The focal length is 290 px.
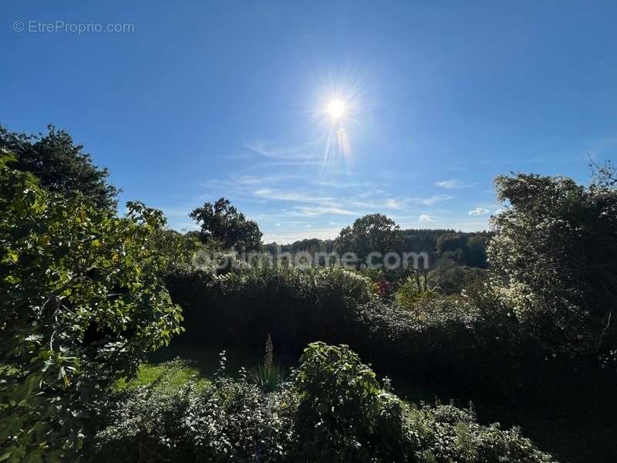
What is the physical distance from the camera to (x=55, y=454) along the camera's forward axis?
51.8 inches

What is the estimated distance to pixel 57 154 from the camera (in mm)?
14547

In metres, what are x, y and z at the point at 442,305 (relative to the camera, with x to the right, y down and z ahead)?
(2.79, 1.55, 6.02)

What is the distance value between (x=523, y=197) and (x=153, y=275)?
21.9 feet

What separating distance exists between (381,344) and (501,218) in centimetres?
376

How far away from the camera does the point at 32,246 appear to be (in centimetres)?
181

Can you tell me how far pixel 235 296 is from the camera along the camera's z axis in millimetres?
8047

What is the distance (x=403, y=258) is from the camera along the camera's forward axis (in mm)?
24812

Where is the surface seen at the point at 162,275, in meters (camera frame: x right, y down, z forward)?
(-4.22, 1.28, 8.35)

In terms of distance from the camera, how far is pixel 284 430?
2.64m

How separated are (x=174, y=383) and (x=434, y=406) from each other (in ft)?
15.8

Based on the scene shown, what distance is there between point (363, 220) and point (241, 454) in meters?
29.0

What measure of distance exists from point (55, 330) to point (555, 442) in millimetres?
5768

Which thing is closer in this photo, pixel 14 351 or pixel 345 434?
pixel 14 351

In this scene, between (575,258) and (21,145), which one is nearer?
(575,258)

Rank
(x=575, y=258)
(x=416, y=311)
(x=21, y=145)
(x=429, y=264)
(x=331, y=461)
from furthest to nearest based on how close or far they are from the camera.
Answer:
(x=429, y=264) → (x=21, y=145) → (x=416, y=311) → (x=575, y=258) → (x=331, y=461)

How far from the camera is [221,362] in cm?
408

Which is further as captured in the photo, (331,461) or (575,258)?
(575,258)

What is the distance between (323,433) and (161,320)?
1649 millimetres

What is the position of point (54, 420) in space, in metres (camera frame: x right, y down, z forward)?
(-1.34, 1.00, 1.53)

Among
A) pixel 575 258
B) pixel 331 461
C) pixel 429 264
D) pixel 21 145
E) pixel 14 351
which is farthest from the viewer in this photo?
pixel 429 264

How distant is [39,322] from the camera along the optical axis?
1632mm

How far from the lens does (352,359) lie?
2.99 meters
